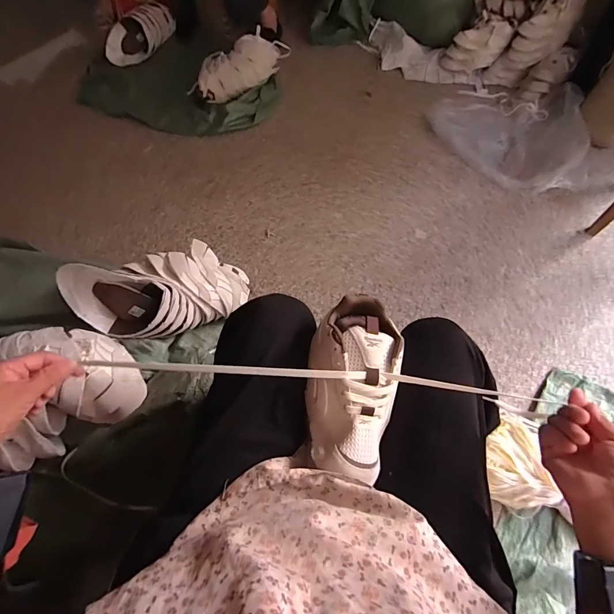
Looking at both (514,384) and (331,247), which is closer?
(514,384)

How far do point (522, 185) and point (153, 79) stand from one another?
1443 mm

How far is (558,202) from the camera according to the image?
1134mm

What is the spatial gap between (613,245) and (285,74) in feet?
4.355

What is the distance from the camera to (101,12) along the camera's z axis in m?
1.691

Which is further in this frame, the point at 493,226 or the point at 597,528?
the point at 493,226

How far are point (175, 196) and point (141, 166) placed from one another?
0.176 metres

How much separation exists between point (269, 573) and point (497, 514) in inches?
27.66

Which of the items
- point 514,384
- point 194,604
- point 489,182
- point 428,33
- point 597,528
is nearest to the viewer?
point 194,604

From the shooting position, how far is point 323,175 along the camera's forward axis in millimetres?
1180

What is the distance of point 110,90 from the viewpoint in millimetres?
1390

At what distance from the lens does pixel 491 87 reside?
142.0 centimetres

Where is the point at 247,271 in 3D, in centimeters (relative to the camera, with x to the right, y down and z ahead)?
(-17.0, -10.3, 100.2)

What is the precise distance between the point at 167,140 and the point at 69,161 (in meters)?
0.326

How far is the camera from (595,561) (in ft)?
0.890

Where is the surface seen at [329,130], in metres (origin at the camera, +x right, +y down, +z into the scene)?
(0.082, -0.639, 1.273)

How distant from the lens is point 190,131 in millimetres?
1269

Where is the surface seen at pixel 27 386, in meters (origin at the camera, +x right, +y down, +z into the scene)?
(-0.289, 0.082, 0.364)

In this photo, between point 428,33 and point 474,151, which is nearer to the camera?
point 474,151

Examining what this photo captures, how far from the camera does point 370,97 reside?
1.379 m

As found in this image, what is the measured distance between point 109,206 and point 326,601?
1185 mm

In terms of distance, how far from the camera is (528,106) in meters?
1.273

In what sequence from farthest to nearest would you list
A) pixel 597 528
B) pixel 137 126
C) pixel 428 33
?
pixel 428 33, pixel 137 126, pixel 597 528
